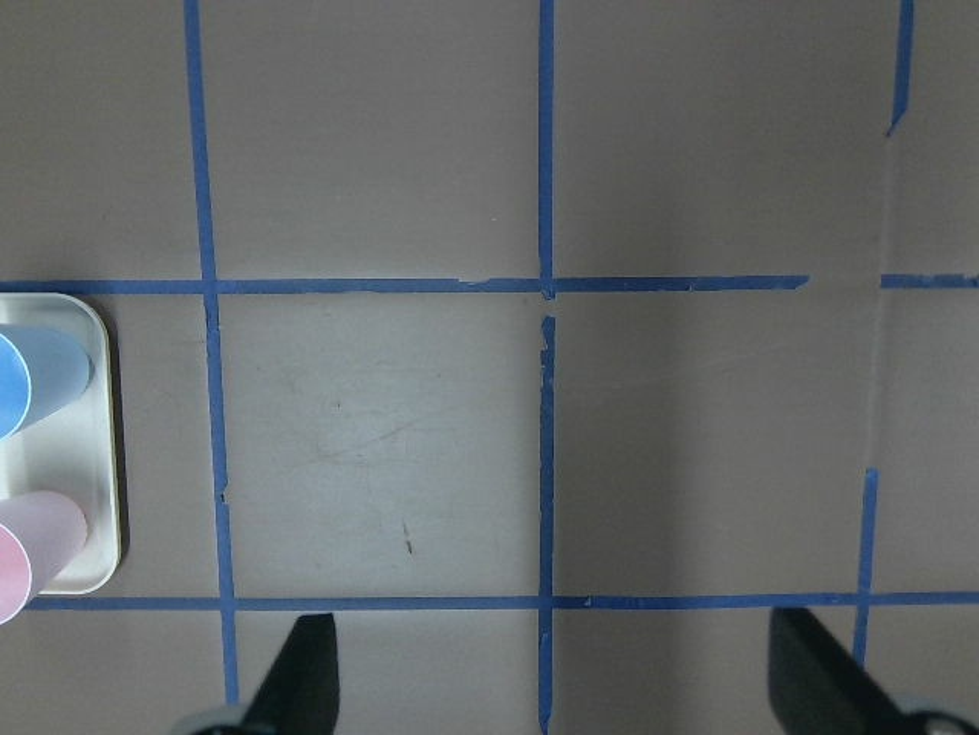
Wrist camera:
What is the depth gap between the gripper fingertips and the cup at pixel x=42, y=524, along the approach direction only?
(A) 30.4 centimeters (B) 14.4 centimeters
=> A
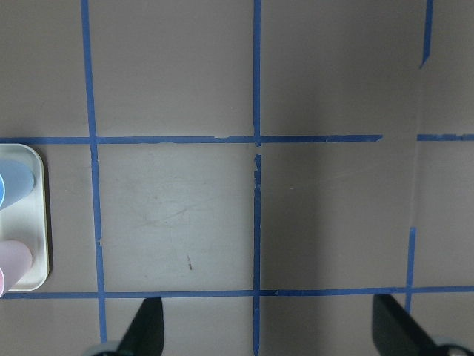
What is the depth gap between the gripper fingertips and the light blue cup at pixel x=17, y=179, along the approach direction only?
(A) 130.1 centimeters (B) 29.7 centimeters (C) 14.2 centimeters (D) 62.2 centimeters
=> B
